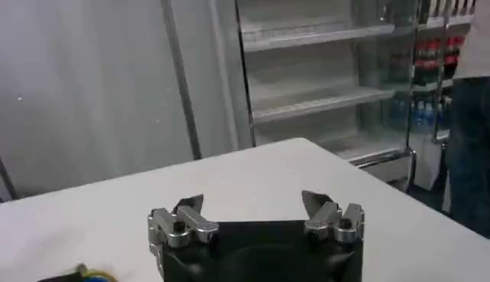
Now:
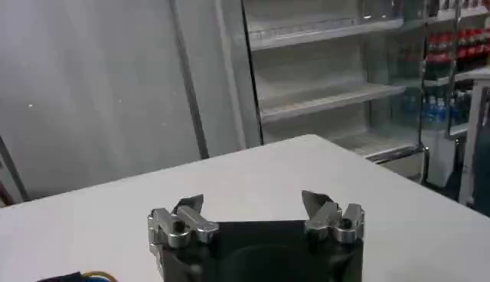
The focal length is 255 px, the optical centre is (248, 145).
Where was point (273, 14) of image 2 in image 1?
[268, 16]
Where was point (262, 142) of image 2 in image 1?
[254, 144]
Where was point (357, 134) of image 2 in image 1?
[348, 136]
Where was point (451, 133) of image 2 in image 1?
[437, 138]
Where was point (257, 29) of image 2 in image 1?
[251, 30]
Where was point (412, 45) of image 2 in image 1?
[402, 51]
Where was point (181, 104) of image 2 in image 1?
[174, 103]
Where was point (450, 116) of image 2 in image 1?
[437, 120]
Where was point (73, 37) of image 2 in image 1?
[65, 33]
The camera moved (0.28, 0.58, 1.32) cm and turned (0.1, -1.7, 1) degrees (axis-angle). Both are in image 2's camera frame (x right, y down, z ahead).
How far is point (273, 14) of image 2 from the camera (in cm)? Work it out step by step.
Match in image 1: (268, 16)
Lens distortion: small
With the camera's turn undone = (268, 16) rotated by (-0.1, 1.7, -1) degrees = (273, 16)
Parallax in y = 16 − 14 = 2 px, too small to triangulate
Depth ≈ 162.9 cm
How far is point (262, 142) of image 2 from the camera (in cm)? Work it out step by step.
Match in image 1: (254, 144)
Lens distortion: small
With the camera's turn undone = (254, 144) rotated by (-0.1, 1.7, -1) degrees = (262, 144)
Parallax in y = 144 − 142 = 2 px, too small to triangulate
Depth ≈ 125.4 cm
